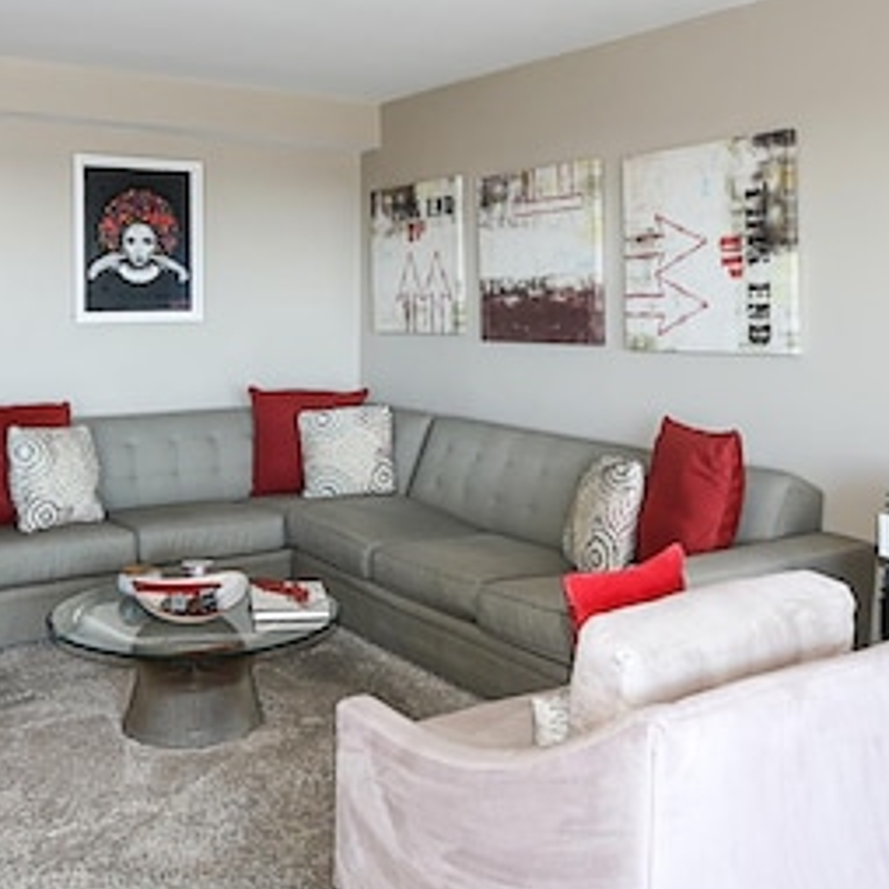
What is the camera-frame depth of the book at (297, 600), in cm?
331.6
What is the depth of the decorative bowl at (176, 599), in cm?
327.7
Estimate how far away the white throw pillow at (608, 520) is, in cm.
348.4
